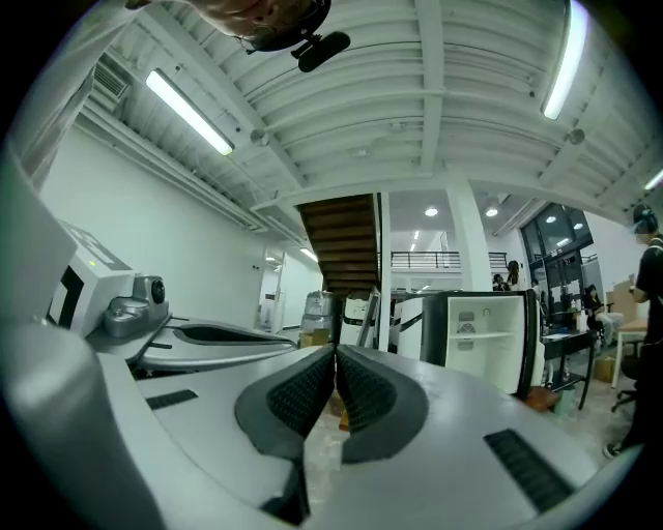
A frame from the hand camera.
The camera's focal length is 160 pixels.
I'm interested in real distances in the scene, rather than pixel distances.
A straight line from the spot at pixel (342, 154) to the spot at pixel (341, 146) would be 0.15 meters long.
The image puts the spot at pixel (301, 211) at a depth of 3.22 meters.
From the viewpoint of this photo, the spot at pixel (341, 146) is 1.95 meters away.
Of the two, the spot at pixel (367, 140) and the spot at pixel (382, 163), the one nearest the camera is the spot at pixel (367, 140).
The spot at pixel (301, 211) and the spot at pixel (382, 163) are 1.86 meters apart.
The camera's distance to the spot at pixel (342, 154) comes out to 2.10 meters.
In this photo, of the spot at pixel (338, 130) and the spot at pixel (251, 151), the more distant one is the spot at pixel (251, 151).
